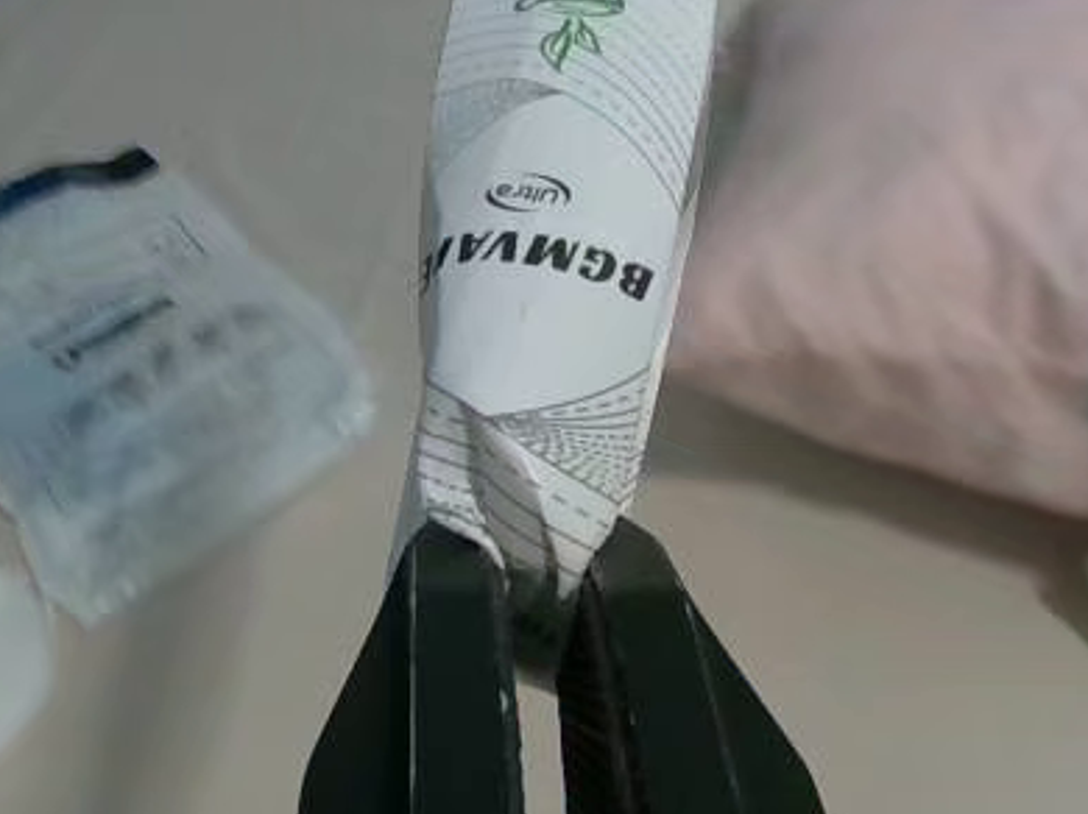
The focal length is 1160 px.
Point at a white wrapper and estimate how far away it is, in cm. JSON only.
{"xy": [584, 12], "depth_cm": 12.5}
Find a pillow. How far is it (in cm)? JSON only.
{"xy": [1005, 235], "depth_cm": 39.2}
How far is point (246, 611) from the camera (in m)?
0.468
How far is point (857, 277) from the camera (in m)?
0.401
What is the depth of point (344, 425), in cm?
52.7
